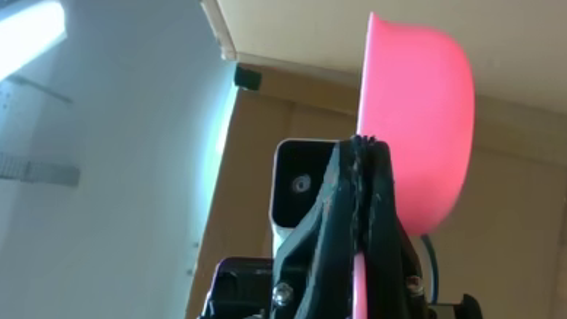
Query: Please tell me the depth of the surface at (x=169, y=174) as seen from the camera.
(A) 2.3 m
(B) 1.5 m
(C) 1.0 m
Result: A
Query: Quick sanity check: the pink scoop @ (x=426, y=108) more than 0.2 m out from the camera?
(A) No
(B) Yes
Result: A
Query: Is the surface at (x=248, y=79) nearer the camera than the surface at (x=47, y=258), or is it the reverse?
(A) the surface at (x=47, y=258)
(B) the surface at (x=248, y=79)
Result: B
